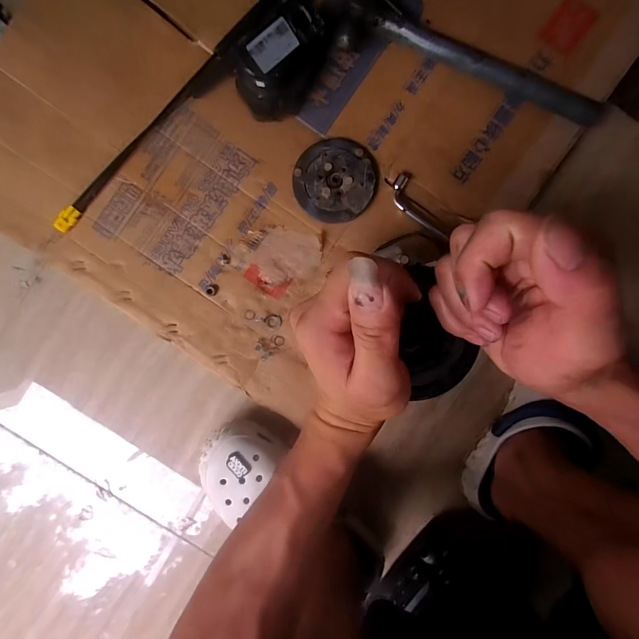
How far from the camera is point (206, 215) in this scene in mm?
460

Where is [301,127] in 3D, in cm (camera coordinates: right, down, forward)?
(-2.3, -24.1, 45.4)

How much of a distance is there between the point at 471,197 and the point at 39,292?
0.558m

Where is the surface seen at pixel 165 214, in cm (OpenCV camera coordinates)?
(-19.4, -13.3, 45.8)

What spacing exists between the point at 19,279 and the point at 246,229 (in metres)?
0.295

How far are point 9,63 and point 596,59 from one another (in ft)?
2.229

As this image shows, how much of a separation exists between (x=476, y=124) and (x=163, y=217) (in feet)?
1.328

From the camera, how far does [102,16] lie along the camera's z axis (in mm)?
432

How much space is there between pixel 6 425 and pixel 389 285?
54.3 cm

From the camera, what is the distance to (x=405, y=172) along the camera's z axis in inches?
17.75

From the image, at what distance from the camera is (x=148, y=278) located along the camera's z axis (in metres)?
0.459

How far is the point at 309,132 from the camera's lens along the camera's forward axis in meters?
0.455

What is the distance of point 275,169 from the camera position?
45.7cm

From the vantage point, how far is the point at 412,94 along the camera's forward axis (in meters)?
0.448

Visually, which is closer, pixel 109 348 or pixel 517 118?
pixel 517 118

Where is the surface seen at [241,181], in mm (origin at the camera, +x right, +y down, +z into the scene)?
(-98, -175, 458)

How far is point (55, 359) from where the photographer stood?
47.7 centimetres

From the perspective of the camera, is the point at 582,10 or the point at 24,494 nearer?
the point at 582,10

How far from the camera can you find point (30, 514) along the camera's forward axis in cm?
48.3

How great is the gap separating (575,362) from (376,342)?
87 millimetres
